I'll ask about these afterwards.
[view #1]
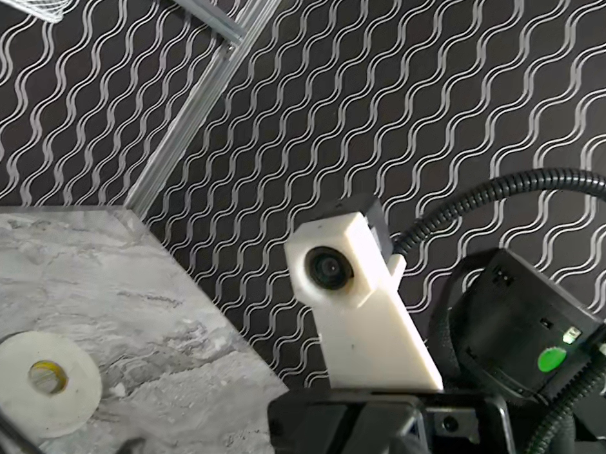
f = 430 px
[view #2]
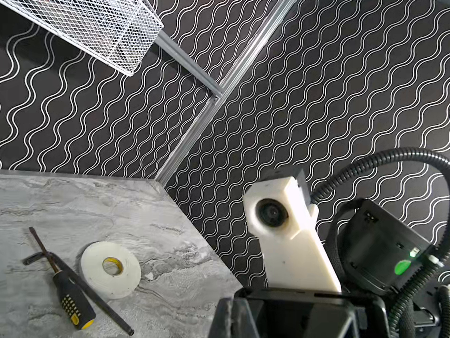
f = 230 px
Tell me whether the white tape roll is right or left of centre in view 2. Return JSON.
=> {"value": "left"}
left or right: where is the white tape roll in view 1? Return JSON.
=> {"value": "left"}
